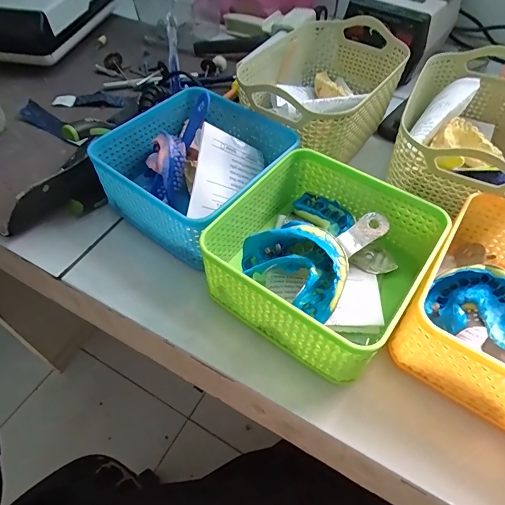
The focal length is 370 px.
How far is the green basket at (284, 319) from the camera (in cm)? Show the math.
Edge pixels: (206, 227), (392, 334)
True size ≈ 15.6 cm
Size in the image = sqrt((392 - 206)^2 + (334 - 227)^2) = 215 px
Depth = focal length * true size / size in the image = 370 * 15.6 / 215 = 26.8 cm
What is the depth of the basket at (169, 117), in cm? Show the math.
Edge pixels: (239, 104), (141, 232)
True size ≈ 14.0 cm
Size in the image = sqrt((239 - 141)^2 + (232 - 104)^2) = 161 px
Depth = focal length * true size / size in the image = 370 * 14.0 / 161 = 32.2 cm
